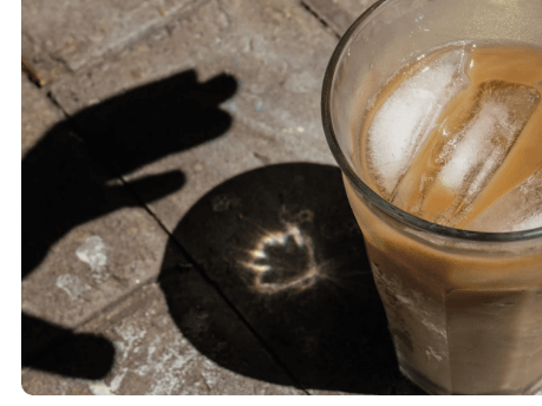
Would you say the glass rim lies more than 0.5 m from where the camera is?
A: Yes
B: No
B
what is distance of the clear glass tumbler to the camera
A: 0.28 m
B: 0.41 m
A
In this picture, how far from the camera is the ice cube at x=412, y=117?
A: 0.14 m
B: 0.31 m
B
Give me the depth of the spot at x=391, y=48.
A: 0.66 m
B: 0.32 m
B
